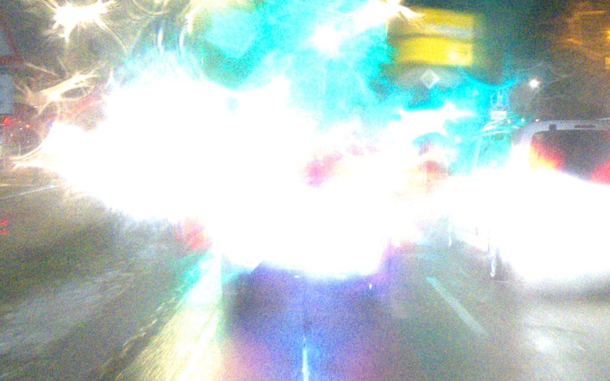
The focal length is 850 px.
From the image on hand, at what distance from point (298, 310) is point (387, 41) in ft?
83.6

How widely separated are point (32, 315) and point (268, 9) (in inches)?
2722

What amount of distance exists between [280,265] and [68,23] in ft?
9.42

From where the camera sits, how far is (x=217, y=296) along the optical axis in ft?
26.0

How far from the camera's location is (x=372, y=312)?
7955 mm

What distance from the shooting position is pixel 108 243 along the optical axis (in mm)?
11836

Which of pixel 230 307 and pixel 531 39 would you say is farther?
pixel 531 39

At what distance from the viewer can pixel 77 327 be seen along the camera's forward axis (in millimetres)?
6445

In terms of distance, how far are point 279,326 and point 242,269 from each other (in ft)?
1.96

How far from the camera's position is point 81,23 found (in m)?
6.41

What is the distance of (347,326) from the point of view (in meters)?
7.81

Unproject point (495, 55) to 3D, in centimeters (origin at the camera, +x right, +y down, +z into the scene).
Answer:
(732, -493, 3212)

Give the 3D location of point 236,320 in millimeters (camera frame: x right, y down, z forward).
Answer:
(-623, 1128, 7862)

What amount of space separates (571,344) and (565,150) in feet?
6.30

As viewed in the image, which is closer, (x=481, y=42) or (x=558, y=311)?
(x=558, y=311)

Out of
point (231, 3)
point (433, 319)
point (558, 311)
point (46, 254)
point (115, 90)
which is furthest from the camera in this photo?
point (231, 3)

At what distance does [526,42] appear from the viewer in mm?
28067

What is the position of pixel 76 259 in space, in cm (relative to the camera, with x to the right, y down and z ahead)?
(-264, 75, 1006)

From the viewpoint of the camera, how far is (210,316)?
25.6 ft

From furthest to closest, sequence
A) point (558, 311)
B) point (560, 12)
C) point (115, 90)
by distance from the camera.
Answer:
point (560, 12) > point (558, 311) > point (115, 90)

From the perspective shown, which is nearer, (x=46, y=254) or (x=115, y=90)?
(x=115, y=90)

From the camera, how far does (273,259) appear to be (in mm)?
7948

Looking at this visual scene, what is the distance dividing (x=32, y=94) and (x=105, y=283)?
2374 millimetres
